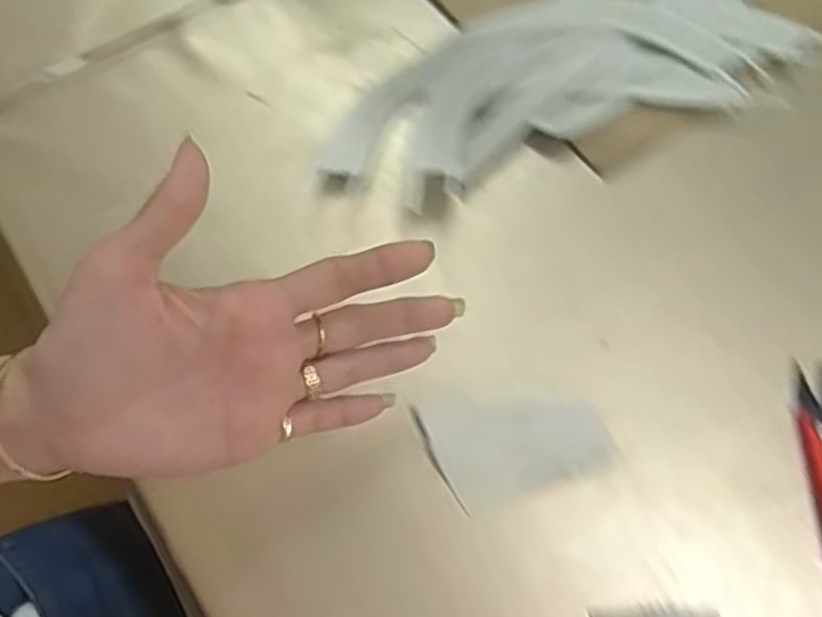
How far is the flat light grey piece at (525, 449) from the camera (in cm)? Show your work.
Edges: (424, 448), (617, 448)
Real span ~ 9.5 cm
Apparent span = 617 - 424 = 193 px
Focal length ~ 770 px
Distance = focal length * real span / apparent span = 770 * 9.5 / 193 = 37.9 cm
